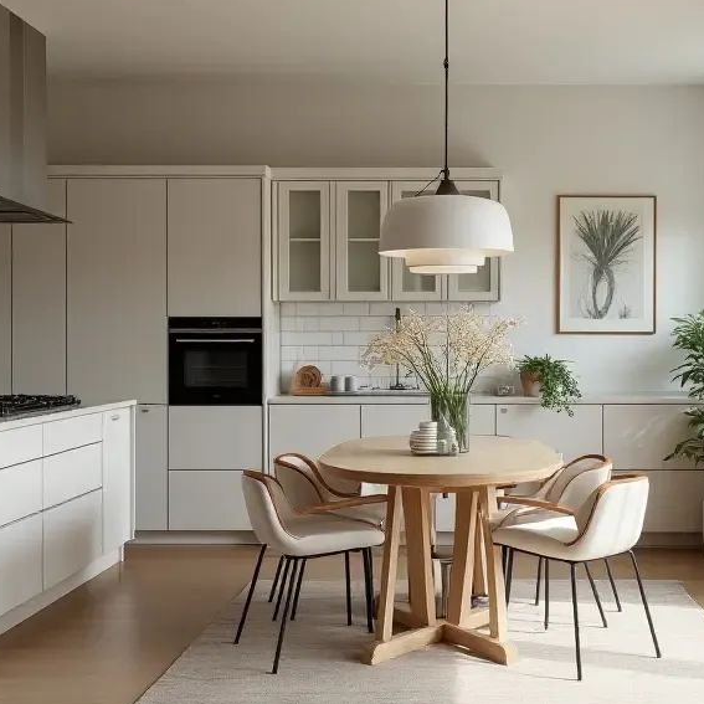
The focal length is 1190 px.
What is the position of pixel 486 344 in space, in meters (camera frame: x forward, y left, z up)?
(4.51, -0.51, 0.03)

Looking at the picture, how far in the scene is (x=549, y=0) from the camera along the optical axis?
5.64 metres

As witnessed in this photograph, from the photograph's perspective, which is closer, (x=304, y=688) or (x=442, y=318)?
(x=304, y=688)

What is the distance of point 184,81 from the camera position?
758 centimetres

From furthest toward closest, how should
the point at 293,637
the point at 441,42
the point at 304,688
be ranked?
the point at 441,42
the point at 293,637
the point at 304,688

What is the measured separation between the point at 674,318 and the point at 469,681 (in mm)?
3810

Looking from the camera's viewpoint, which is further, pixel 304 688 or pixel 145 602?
pixel 145 602

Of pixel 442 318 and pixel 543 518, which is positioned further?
pixel 442 318

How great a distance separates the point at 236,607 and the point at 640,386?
3252 millimetres

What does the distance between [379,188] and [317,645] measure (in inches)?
132

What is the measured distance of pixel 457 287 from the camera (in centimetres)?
726

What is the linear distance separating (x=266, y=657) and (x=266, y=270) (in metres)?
3.12

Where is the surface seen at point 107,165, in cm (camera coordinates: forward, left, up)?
(730, 144, 109)

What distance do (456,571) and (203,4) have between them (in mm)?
2975

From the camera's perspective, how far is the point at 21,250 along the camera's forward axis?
7179 millimetres

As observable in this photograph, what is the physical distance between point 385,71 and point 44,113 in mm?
2078

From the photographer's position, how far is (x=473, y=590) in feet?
17.6

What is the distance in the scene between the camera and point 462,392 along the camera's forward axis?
4.72 meters

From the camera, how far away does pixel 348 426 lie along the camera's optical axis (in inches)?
276

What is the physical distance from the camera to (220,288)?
7.08 m

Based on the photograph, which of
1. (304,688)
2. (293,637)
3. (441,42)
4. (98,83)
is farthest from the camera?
(98,83)

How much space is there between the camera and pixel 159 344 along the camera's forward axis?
7.09 meters

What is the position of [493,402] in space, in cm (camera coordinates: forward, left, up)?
(696, -83, -30)
